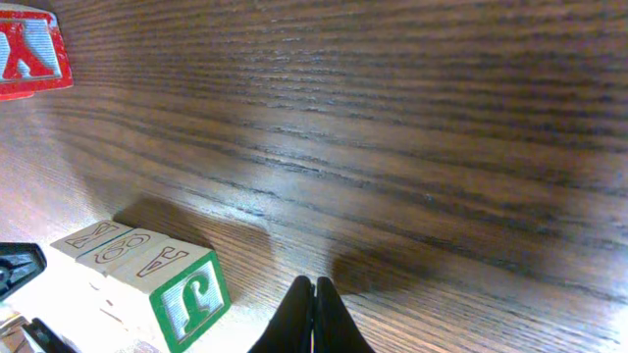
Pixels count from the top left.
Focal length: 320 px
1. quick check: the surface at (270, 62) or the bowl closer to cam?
Bowl not visible
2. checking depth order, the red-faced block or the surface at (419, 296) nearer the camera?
surface at (419, 296)
